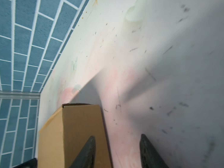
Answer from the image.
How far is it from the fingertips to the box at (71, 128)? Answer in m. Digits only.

0.05

